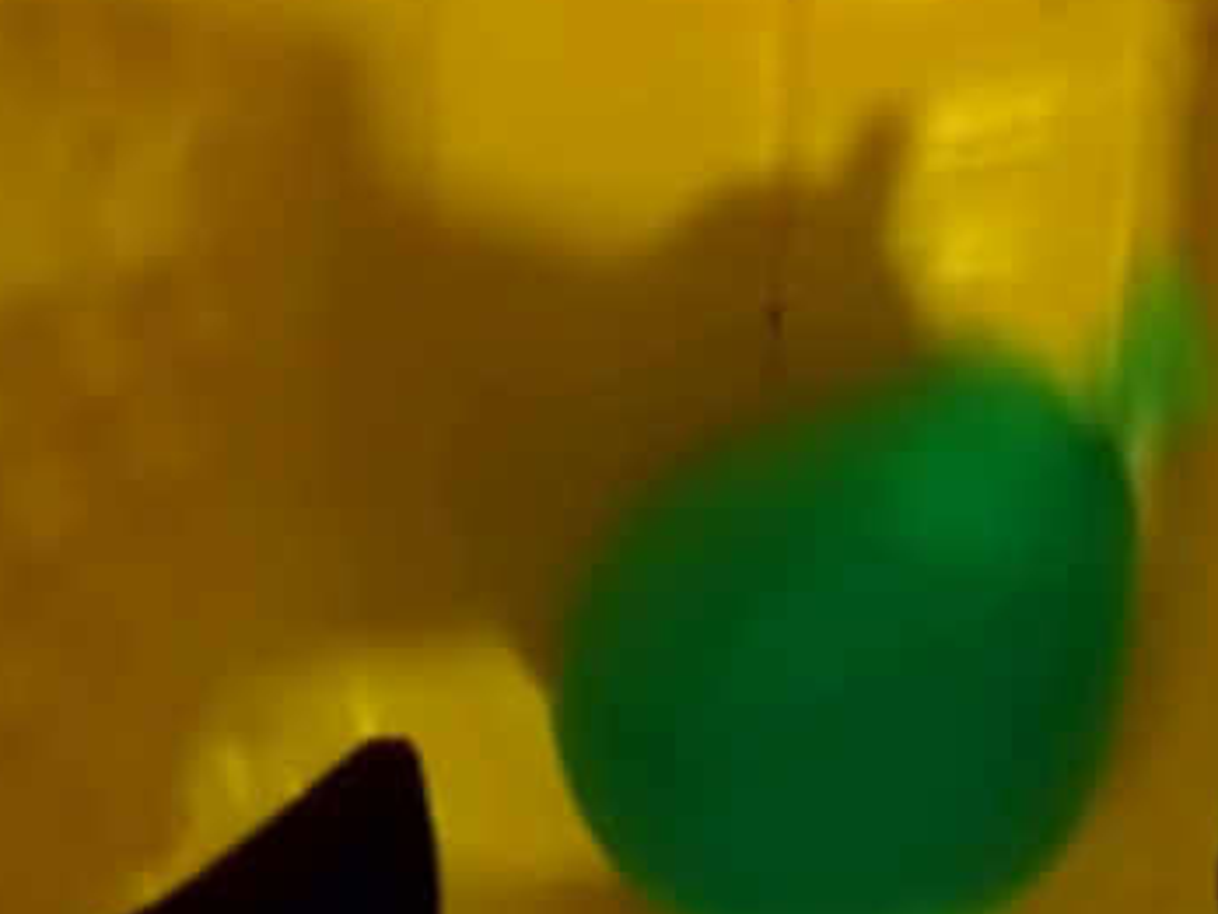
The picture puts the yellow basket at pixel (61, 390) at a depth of 12.0 centimeters.
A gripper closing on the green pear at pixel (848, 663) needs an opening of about 8.8 centimeters.
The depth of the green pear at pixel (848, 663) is 18.3 centimeters.
